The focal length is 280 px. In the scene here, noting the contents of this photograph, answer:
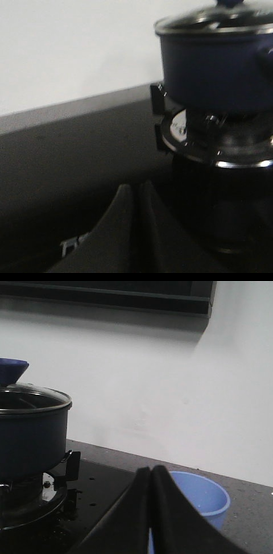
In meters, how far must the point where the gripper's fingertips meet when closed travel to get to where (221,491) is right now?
0.186

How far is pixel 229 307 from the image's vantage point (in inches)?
20.21

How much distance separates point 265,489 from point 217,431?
0.464 feet

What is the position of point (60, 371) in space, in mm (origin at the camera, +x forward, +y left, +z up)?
(663, 178, 107)

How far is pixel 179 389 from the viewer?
575mm

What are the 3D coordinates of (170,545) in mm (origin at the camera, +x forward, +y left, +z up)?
(62, -8, -28)

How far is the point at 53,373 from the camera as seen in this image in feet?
2.199

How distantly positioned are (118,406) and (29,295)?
0.290 metres

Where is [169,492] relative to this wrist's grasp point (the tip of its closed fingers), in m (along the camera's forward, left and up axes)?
(-0.029, -0.003, 0.005)

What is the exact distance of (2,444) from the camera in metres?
0.319

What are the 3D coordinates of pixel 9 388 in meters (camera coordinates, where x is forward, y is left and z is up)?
(0.382, 0.168, 0.039)

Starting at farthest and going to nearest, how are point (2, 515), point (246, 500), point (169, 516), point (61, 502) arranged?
point (246, 500)
point (61, 502)
point (2, 515)
point (169, 516)

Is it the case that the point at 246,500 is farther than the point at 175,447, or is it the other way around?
the point at 175,447

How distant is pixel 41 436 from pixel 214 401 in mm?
349

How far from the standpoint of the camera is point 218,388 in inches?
21.59

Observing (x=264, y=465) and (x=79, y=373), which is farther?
(x=79, y=373)

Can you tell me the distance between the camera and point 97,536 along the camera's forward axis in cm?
6.7

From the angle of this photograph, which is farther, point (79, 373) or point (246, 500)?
point (79, 373)

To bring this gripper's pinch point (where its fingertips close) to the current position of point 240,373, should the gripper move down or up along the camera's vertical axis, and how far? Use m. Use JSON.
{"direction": "up", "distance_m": 0.115}

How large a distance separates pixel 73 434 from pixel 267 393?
44.4 centimetres

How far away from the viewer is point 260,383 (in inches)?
20.48

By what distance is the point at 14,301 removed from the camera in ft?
2.198

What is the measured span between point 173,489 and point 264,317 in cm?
50.6

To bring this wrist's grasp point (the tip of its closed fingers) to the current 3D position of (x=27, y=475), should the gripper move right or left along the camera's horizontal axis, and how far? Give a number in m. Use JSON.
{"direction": "left", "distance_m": 0.138}

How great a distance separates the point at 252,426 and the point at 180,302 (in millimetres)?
274

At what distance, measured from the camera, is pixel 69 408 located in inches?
15.53

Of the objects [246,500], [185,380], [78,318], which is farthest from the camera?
[78,318]
